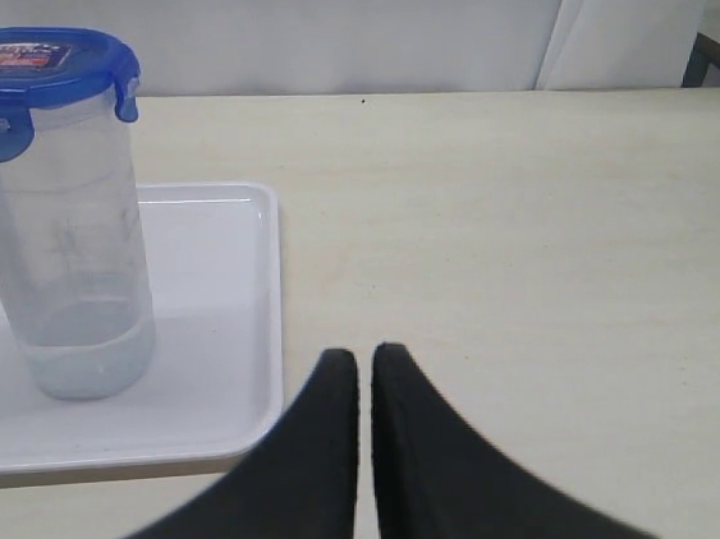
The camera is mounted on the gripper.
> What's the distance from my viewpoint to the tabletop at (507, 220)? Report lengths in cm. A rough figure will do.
Roughly 52 cm.
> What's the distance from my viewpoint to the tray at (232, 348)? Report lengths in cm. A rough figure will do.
Roughly 38 cm.
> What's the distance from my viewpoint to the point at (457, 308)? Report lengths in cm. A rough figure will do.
Roughly 43 cm.
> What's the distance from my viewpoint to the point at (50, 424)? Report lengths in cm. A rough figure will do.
Roughly 33 cm.
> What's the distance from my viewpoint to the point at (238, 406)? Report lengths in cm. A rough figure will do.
Roughly 35 cm.
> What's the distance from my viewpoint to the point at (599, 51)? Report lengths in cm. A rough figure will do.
Roughly 74 cm.
